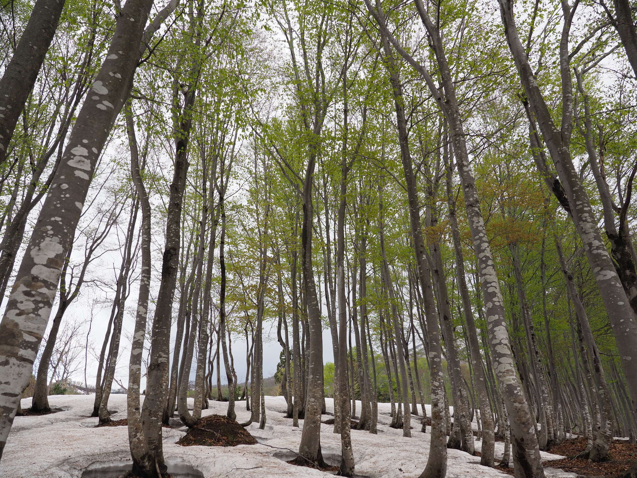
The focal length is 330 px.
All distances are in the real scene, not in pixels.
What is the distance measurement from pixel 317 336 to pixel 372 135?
5.55 m

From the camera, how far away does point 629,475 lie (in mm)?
4578

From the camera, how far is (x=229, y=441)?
8.66m

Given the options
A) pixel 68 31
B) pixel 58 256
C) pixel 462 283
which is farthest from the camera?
pixel 462 283

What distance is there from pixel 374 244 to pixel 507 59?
24.9ft

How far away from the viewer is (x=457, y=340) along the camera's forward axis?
67.5ft

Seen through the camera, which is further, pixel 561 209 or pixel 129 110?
pixel 561 209

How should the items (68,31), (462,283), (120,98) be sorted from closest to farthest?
(120,98), (68,31), (462,283)

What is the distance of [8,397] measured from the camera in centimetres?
200

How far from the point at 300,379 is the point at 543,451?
10.1m

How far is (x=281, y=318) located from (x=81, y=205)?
15.9 m

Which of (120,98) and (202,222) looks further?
(202,222)

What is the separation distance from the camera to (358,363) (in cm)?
1727

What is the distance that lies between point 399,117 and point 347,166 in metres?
2.00

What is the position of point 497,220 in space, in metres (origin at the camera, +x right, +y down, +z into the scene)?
(6.87, -0.72, 12.57)

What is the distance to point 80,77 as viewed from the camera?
817 cm

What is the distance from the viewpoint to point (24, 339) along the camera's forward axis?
6.95 ft

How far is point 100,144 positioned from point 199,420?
9327mm

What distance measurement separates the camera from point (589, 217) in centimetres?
488

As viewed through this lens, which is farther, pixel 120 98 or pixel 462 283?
pixel 462 283

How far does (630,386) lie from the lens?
169 inches

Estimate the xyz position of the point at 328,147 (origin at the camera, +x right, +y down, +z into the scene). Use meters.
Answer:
(0.28, -2.50, 8.93)

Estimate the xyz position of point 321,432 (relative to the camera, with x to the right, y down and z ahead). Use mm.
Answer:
(117, 6914, 11680)
